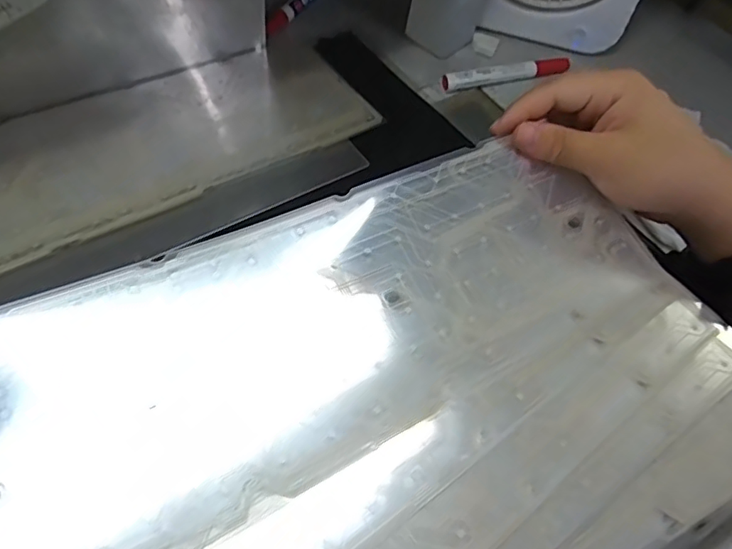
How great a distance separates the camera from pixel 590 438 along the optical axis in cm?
26.7

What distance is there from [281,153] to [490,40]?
0.872 ft

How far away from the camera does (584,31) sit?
559 mm

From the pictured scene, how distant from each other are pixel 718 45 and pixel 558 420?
61.0 centimetres

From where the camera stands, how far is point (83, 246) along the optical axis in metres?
0.36

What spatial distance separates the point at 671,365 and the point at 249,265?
0.23m

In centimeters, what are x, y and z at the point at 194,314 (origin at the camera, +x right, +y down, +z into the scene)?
(-8.2, 1.9, 26.5)

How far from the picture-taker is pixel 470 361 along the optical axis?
280 mm

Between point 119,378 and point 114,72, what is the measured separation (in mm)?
303

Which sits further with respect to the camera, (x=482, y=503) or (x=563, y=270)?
(x=563, y=270)

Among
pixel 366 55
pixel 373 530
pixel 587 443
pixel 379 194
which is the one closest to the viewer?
pixel 373 530

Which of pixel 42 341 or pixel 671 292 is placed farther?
pixel 671 292

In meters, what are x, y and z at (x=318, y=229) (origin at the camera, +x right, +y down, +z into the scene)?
(-0.025, -0.024, 0.293)

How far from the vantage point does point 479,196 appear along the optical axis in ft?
1.06

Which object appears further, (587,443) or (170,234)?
(170,234)

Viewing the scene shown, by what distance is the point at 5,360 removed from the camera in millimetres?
238

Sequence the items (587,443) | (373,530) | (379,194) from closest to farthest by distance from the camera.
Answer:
(373,530)
(587,443)
(379,194)

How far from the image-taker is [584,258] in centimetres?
32.5

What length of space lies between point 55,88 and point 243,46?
0.508 ft

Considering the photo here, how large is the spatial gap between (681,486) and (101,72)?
1.580 ft

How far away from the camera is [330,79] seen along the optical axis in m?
0.49

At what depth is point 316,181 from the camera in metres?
0.43

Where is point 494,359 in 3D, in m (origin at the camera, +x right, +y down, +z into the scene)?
(0.066, 0.043, 0.283)
